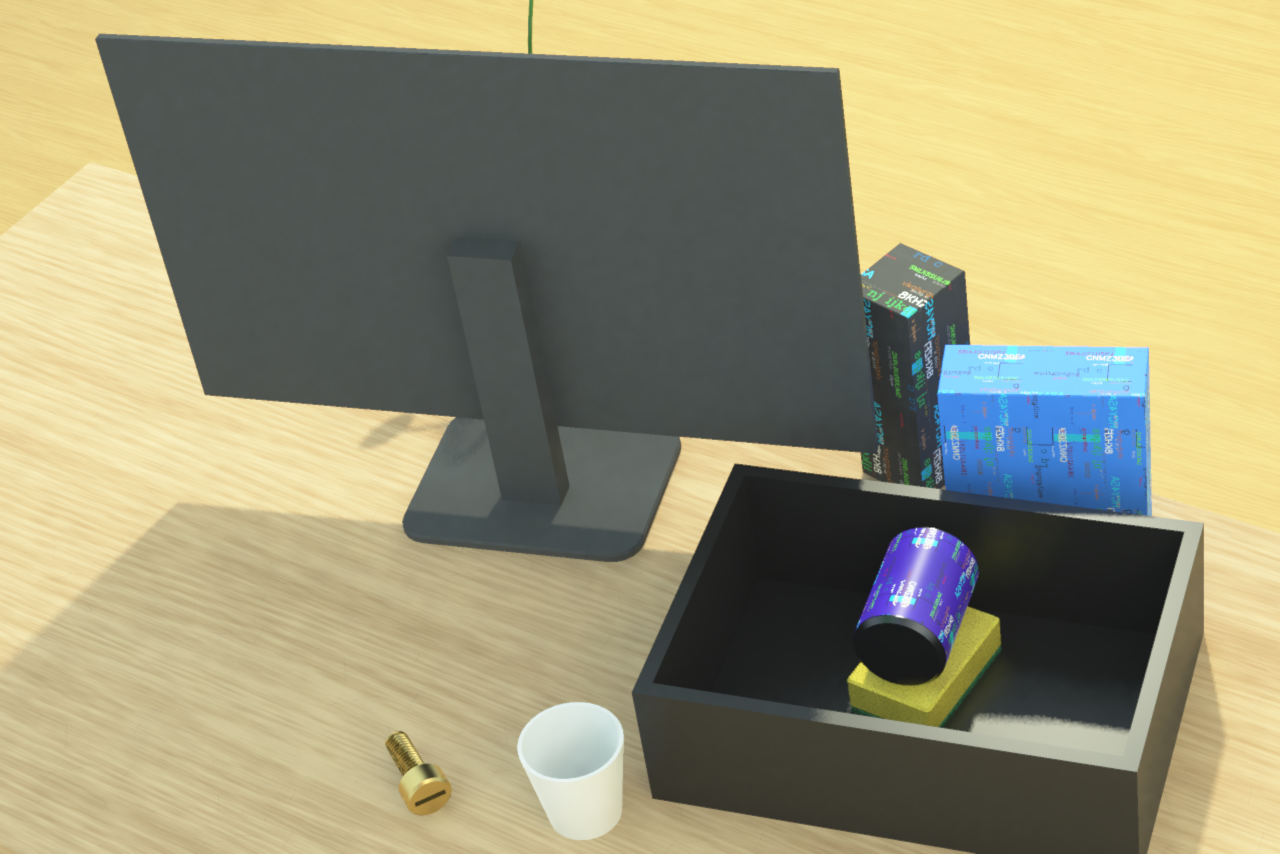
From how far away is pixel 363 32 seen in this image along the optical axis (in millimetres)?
4258

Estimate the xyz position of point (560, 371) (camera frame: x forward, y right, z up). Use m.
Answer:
(2.353, -0.067, 0.047)

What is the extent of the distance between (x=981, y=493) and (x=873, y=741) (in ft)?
0.993

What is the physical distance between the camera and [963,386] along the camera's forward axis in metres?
2.198

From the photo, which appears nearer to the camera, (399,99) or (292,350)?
(399,99)

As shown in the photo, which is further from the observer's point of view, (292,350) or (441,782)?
(292,350)

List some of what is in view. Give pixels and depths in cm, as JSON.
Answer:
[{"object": "can", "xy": [916, 606], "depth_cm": 212.7}, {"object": "box", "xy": [1048, 424], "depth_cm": 219.7}]

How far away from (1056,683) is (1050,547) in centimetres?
10.7

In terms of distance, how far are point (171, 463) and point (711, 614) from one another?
0.602 m

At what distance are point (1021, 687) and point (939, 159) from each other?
1717mm

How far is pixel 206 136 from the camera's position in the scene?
2.285 meters

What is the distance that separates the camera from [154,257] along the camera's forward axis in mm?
2800

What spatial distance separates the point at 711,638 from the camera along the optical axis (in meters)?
2.223

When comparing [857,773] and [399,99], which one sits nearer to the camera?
[857,773]

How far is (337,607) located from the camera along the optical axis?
93.62 inches

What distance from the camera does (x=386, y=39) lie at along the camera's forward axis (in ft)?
13.892

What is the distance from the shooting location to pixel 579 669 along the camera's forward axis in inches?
89.92

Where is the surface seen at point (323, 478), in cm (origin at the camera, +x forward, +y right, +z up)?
(250.8, -28.4, -4.6)
